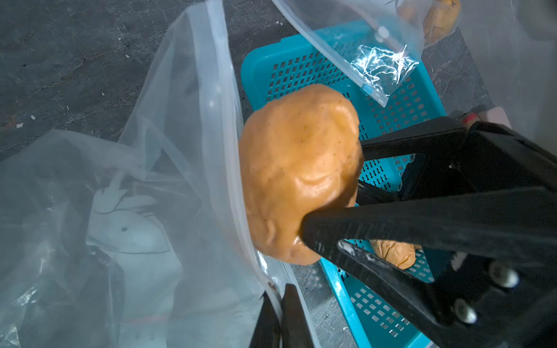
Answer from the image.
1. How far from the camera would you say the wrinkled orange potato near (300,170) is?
About 3.7 inches
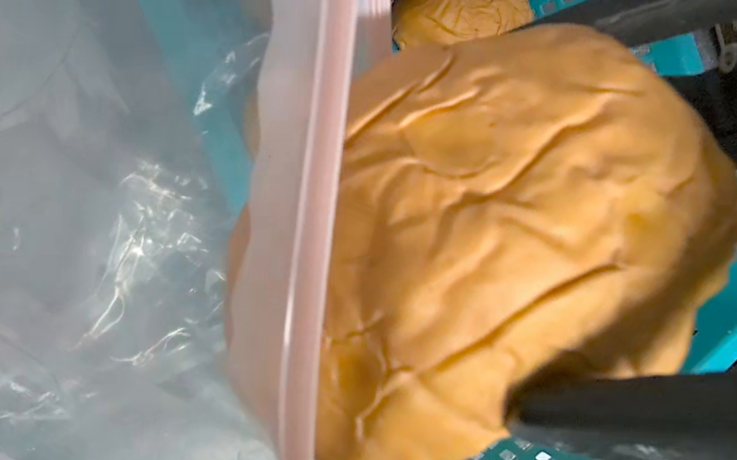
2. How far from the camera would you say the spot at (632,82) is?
About 3.7 inches
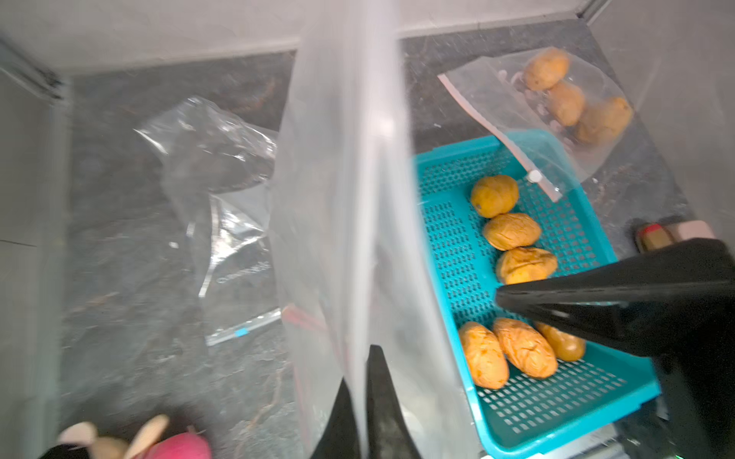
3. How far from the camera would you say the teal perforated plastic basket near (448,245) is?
About 17.2 inches
